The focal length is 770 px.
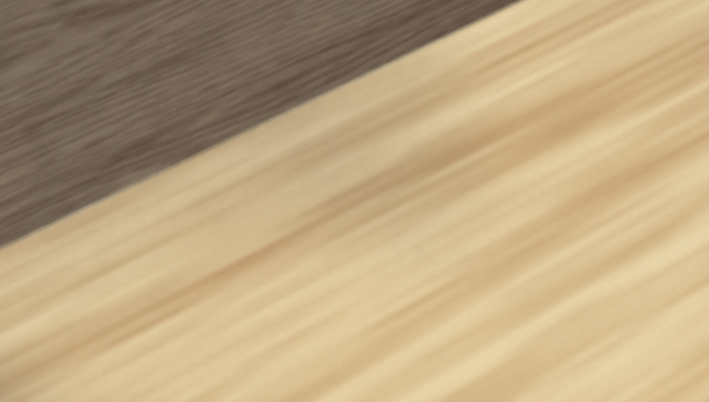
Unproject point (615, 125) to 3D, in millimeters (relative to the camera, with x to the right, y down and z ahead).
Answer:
(70, -20, 203)

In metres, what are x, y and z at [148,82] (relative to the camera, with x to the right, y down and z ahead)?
(-0.254, -0.146, 0.967)

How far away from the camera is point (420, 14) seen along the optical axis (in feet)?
3.29

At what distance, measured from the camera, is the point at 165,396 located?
0.18 meters

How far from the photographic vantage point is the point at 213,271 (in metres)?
0.19

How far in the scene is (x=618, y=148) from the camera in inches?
7.87

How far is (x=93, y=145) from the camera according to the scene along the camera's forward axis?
3.061ft

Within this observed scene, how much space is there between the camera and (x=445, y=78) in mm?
210

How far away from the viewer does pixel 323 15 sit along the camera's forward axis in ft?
3.29

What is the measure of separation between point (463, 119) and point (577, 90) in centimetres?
3.3

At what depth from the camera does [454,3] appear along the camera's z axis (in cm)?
100.9

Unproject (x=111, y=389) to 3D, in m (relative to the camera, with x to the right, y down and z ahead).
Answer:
(-0.056, 0.043, 0.177)

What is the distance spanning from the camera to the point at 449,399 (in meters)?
0.17
